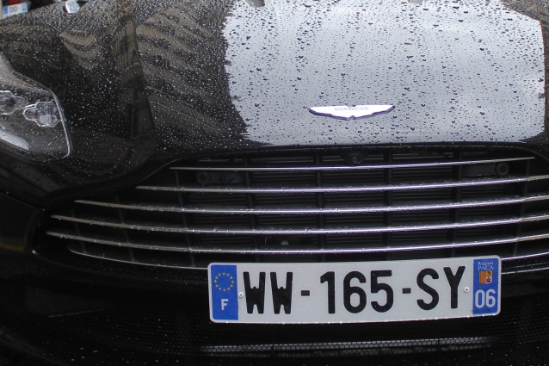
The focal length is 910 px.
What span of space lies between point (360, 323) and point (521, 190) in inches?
16.2

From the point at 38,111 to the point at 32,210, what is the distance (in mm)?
241

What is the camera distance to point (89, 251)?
1893 millimetres

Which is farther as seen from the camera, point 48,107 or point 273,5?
point 273,5

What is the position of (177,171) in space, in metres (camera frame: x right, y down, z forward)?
(-0.19, -0.02, 1.83)

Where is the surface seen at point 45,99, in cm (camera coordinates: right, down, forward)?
(-51, -19, 203)

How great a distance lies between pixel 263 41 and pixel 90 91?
42 cm

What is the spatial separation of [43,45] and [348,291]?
996mm

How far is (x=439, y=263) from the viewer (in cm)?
176

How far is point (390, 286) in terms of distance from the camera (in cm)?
177

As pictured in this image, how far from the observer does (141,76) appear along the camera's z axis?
200 cm

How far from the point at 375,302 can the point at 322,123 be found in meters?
0.36

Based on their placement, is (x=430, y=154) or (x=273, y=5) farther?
(x=273, y=5)

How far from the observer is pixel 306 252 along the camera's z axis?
177 centimetres

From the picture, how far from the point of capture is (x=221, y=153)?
1778 millimetres

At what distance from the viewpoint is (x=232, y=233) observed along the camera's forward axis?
1.79 meters

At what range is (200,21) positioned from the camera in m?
2.30

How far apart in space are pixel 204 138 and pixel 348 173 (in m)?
0.29

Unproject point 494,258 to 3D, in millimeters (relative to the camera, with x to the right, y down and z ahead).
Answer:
(426, 147, 1758)

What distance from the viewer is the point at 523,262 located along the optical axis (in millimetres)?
1778
